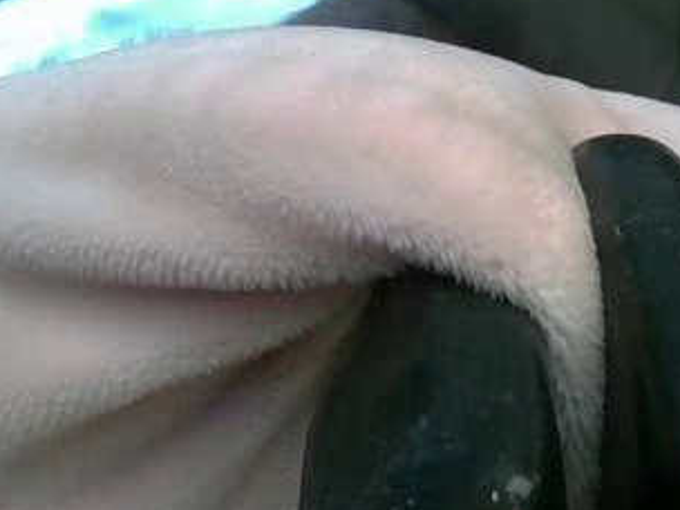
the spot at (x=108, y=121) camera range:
8.4 cm.
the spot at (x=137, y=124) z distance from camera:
8.2 cm.
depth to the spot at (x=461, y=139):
7.1 cm.
